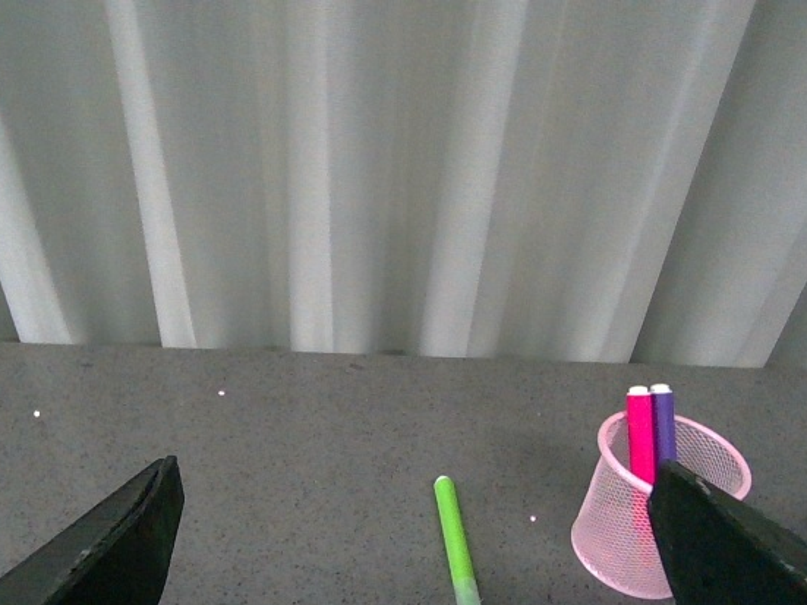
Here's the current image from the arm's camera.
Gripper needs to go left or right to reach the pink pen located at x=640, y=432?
Right
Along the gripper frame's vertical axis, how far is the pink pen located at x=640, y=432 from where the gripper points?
Down: 14.7 cm
